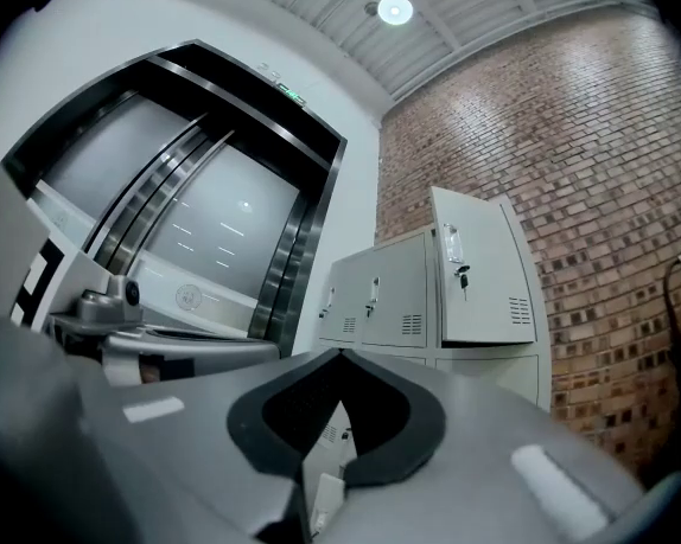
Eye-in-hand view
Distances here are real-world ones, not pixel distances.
**Question:** Can you measure point column 394, row 114 to point column 324, row 165?
**Answer:** About 2.410 meters

**Question:** Can you measure point column 255, row 249 to point column 316, row 301?
**Answer:** About 0.493 meters

**Question:** Can you measure point column 226, row 266 to point column 398, row 338?
**Answer:** About 0.931 meters

**Question:** Point column 316, row 301 closer than 0.7 meters to the lens? Reply YES or NO.
**Answer:** NO

**Question:** Between point column 446, row 213 and point column 226, row 266, how much farther out is the latter?
**Answer:** About 0.497 meters

**Question:** Does the gap between the lens and point column 398, row 338 exceed 1.1 meters? Reply YES or NO.
**Answer:** NO

**Question:** Which one is deeper in the image, point column 255, row 249 or point column 324, row 165?
**Answer:** Point column 324, row 165

